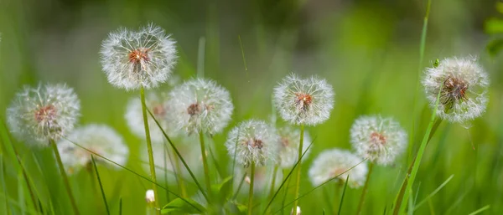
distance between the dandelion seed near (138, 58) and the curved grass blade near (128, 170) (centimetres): 8
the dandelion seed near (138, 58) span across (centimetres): 5
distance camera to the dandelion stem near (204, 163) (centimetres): 61
